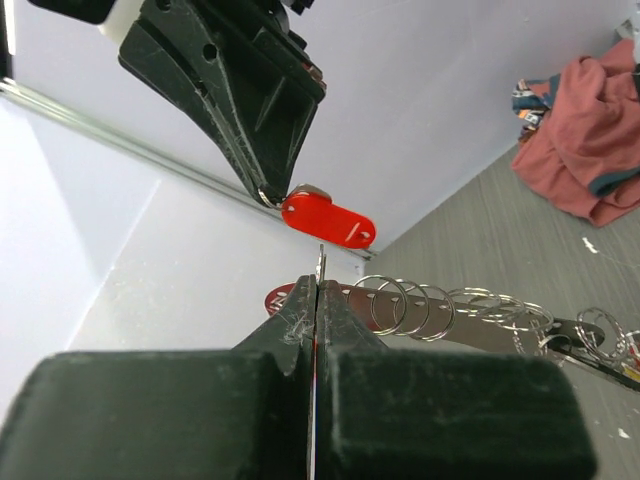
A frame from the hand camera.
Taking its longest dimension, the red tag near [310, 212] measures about 2 in.
